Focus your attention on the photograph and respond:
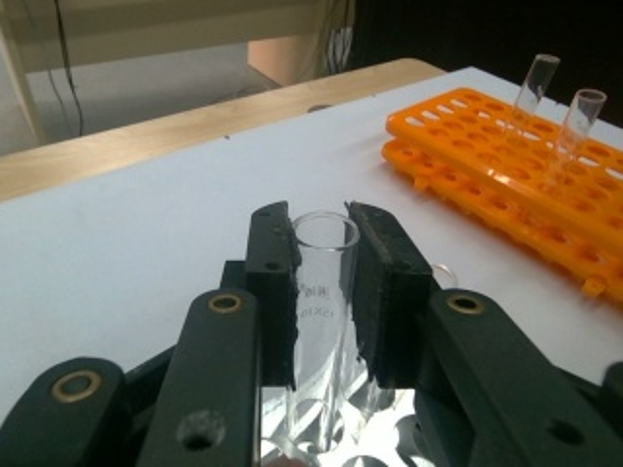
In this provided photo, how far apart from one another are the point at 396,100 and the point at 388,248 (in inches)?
17.88

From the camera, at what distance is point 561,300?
29.1 cm

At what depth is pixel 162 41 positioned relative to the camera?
1.44 meters

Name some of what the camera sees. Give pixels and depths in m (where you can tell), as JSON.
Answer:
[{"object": "orange rack", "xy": [546, 195], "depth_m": 0.293}, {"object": "clear glass test tube", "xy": [320, 283]}]

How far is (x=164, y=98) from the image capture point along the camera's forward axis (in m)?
1.84

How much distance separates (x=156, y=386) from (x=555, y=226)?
1.024 feet

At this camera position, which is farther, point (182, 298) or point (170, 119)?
point (170, 119)

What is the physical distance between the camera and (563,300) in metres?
0.29

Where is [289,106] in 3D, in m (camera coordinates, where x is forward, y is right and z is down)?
(0.509, -0.028, -0.154)

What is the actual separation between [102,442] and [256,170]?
0.32 m

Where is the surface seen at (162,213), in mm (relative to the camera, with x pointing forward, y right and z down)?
(308, -111, -15)

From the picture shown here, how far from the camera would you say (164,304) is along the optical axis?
248 mm

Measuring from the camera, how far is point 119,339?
0.741ft

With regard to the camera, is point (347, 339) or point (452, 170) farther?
point (452, 170)

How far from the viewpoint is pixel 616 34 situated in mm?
964

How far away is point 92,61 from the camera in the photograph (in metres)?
1.33

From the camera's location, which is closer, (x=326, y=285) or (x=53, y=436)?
(x=53, y=436)

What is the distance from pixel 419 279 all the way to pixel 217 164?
12.14 inches
